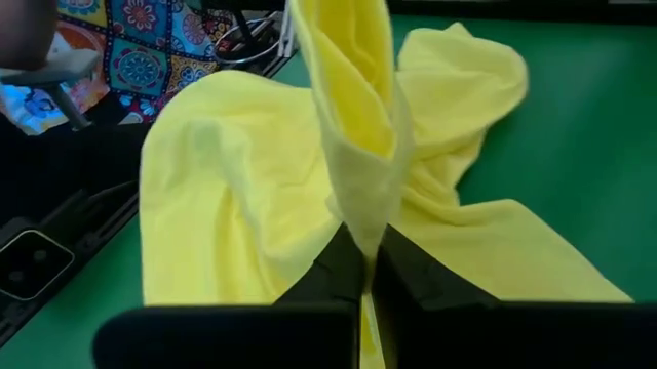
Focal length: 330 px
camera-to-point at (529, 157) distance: 9.1 in
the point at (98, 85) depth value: 73.3 in
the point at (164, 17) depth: 77.5 in
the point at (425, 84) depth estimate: 11.0 in
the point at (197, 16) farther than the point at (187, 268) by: 73.5 in
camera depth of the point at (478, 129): 9.4 in
